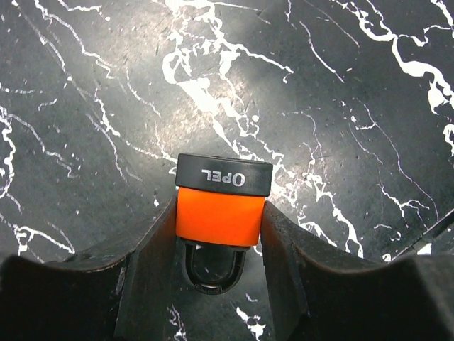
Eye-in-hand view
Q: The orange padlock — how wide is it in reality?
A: 4.0 cm.
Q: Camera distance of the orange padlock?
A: 13.0 cm.
